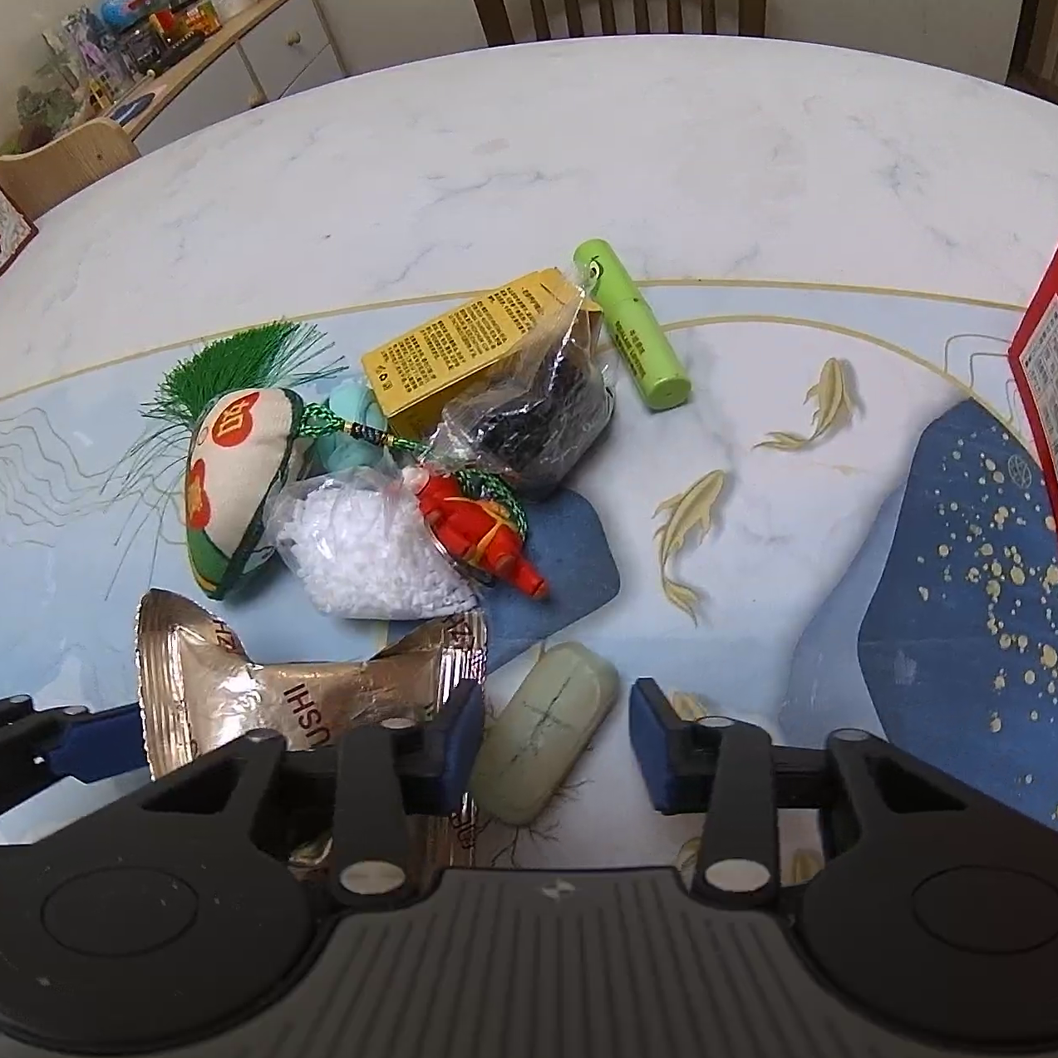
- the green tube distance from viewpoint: 20.0 cm
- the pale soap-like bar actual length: 5.3 cm
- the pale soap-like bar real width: 2.4 cm
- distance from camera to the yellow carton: 19.4 cm
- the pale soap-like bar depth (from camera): 16.4 cm
